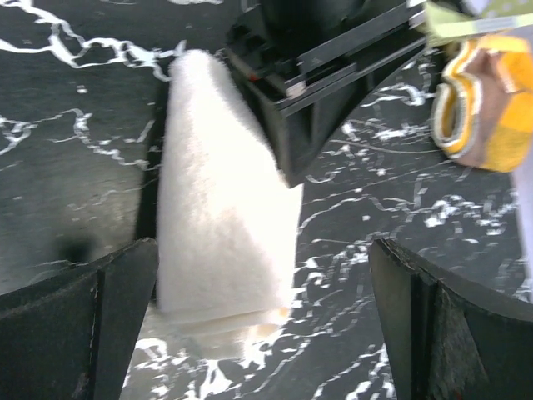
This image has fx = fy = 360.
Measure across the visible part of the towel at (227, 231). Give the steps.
Real size ≈ 17.7 cm
Edge pixels: (217, 359), (238, 92)
Apparent size = √((238 − 217)² + (359 − 92)²) = 268 px
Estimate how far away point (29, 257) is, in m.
0.19
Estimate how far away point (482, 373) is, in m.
0.07
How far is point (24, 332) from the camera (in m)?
0.07
